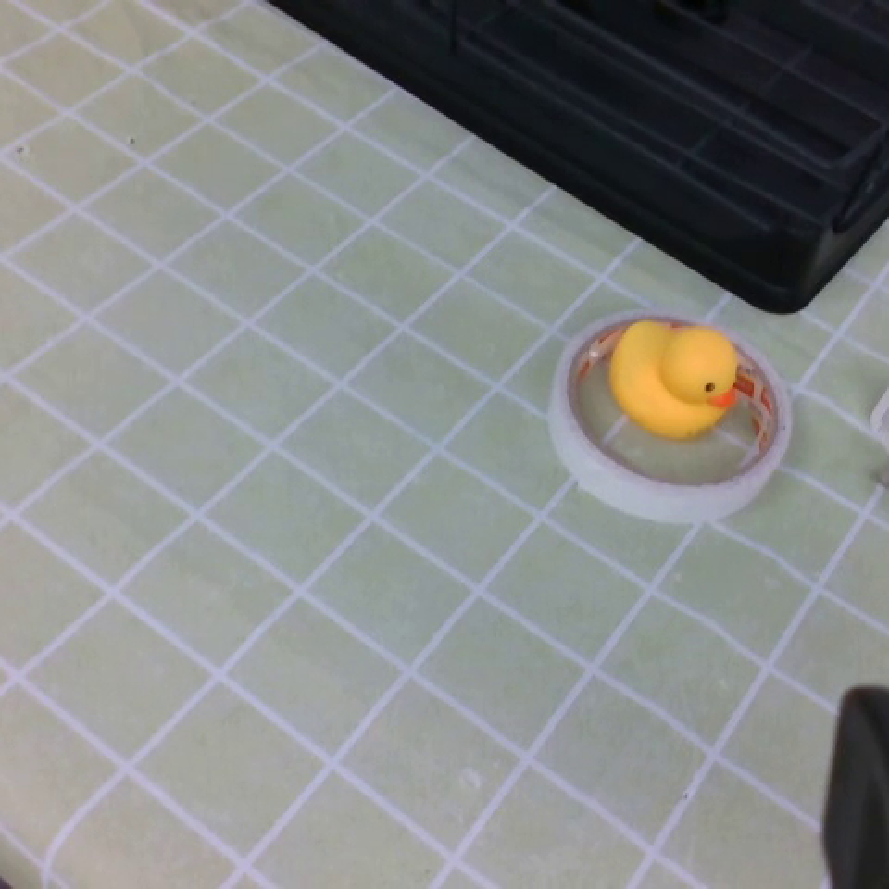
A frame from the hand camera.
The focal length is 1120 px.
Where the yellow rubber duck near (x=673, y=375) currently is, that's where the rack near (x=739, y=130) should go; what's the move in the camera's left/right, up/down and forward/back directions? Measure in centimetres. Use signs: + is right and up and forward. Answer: -4.2, -10.9, -8.3
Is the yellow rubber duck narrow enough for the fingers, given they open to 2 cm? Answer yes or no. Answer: No
